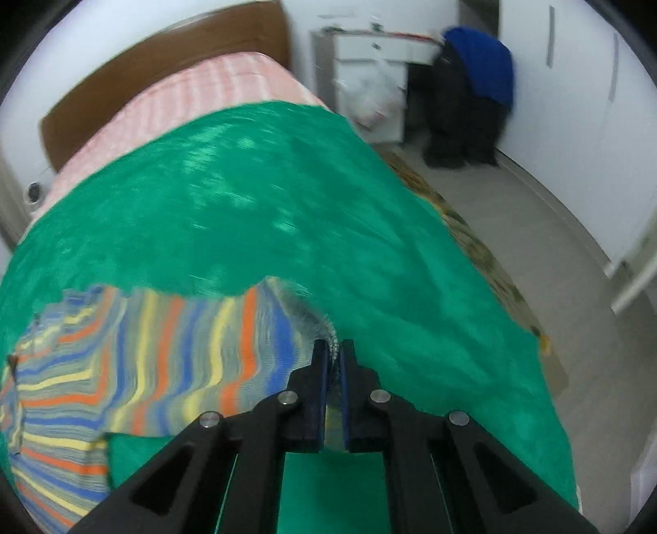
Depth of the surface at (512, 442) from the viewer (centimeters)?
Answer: about 12 cm
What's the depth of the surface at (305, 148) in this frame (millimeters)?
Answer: about 387 mm
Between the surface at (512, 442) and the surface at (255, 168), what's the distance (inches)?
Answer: about 17 in
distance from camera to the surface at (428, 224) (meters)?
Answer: about 0.29 m
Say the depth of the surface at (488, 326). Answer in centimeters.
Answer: about 20 cm
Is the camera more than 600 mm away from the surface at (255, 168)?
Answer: nope
